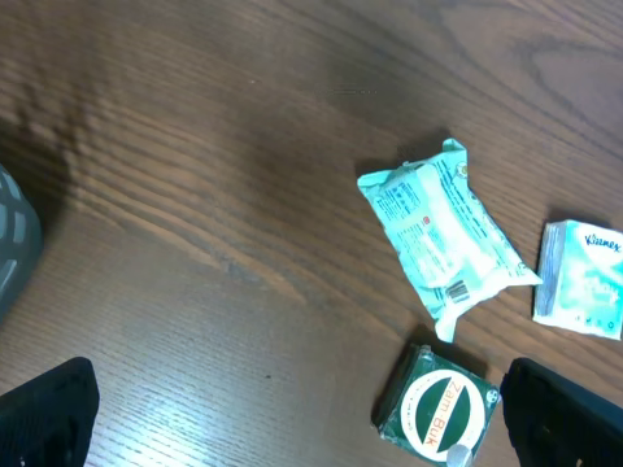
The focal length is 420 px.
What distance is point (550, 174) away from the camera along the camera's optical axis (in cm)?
33.3

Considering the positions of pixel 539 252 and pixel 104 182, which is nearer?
pixel 104 182

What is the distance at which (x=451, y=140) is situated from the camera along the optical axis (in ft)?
1.023

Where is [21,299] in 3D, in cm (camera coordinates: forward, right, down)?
(27.0, -19.2, 4.3)

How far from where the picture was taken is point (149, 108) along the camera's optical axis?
11.78 inches

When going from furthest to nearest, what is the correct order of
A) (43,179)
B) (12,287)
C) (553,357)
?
(553,357), (43,179), (12,287)

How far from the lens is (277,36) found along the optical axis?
0.320 meters

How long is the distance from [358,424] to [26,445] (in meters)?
0.249

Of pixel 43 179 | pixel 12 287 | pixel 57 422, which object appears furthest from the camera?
pixel 43 179

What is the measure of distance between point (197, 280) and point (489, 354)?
0.703 feet

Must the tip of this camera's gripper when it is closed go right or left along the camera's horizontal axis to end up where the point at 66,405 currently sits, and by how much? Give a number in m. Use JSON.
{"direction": "left", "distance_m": 0.045}

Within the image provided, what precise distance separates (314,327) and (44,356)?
179mm

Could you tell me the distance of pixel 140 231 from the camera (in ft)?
0.939

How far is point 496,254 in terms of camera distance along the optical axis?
27.0cm

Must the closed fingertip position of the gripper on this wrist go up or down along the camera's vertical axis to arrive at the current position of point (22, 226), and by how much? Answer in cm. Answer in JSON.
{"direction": "up", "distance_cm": 3.8}

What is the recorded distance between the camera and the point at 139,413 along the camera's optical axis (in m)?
0.270

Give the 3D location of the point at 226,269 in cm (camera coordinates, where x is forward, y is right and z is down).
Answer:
(29.0, -5.9, 2.5)

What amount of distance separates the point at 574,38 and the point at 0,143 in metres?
0.450

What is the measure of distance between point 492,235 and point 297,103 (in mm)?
165

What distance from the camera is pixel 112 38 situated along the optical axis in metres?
0.303

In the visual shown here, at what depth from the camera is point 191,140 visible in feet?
0.984

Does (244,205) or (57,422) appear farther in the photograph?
(244,205)

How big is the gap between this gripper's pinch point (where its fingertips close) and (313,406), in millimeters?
207

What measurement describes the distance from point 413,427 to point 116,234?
9.19 inches

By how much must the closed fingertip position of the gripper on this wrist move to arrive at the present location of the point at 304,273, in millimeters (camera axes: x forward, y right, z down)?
(202, -1, -6)

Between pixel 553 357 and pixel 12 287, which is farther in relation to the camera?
pixel 553 357

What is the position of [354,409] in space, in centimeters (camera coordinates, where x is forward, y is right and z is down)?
(28.8, 2.9, 12.0)
